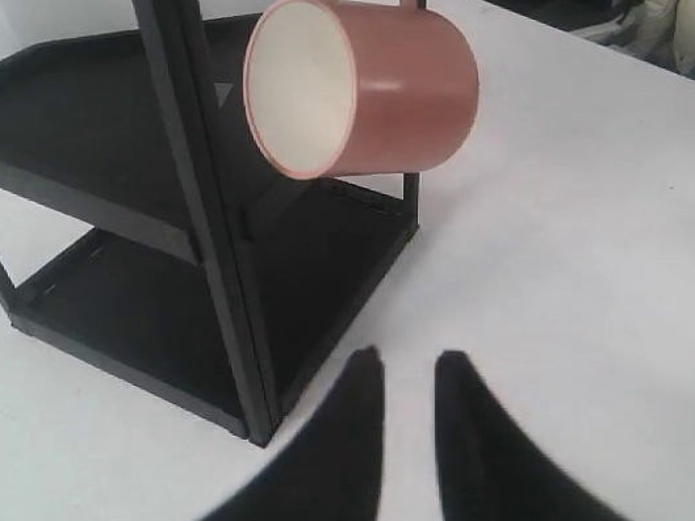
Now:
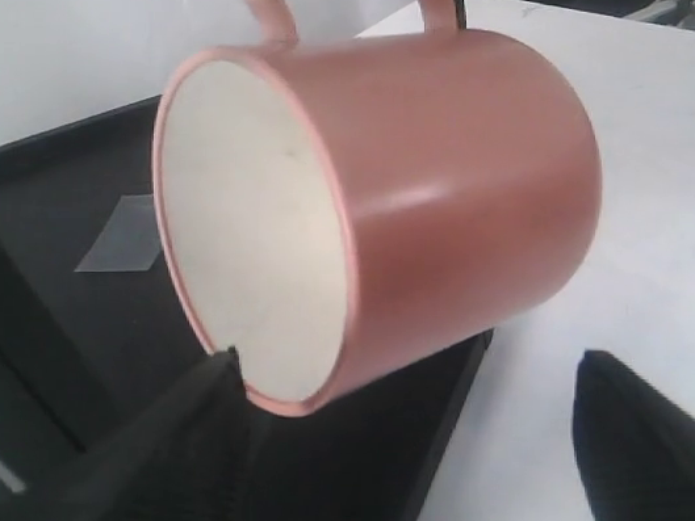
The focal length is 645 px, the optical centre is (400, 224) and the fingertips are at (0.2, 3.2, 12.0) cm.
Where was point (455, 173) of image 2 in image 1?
[407, 81]
